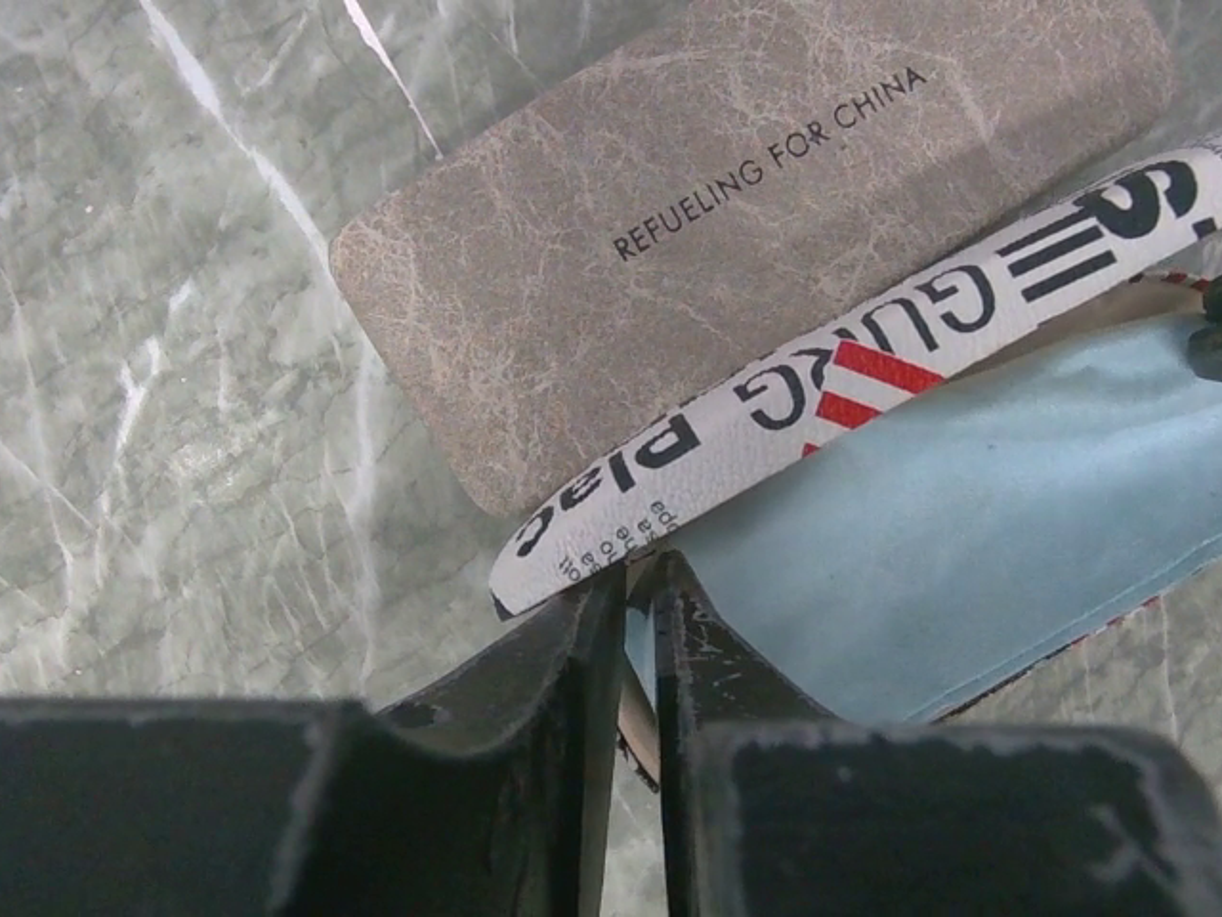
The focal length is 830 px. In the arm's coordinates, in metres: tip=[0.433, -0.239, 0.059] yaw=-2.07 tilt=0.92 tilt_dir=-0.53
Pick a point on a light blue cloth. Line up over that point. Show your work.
Light blue cloth: at (1026, 501)
Spot straight below the gripper: (638, 544)
Gap right in the image ~ 0.080 m
Gap up in the image ~ 0.012 m
Image right, in the arm's axes = (cos(yaw), sin(yaw)) = (cos(-2.07), sin(-2.07)) = (-0.479, -0.878)
Image up, in the arm's axes = (-sin(yaw), cos(yaw)) = (0.878, -0.479)
Move = gap right * image right + gap up * image up = 0.080 * (-0.479, -0.878) + 0.012 * (0.878, -0.479) = (-0.028, -0.076) m
New position = tip + move = (0.433, -0.239) + (-0.028, -0.076) = (0.405, -0.315) m
Distance to move = sqrt((-0.028)**2 + (-0.076)**2) = 0.081 m
Lined up before moving (within 0.02 m)? 0.081 >= 0.02, so no
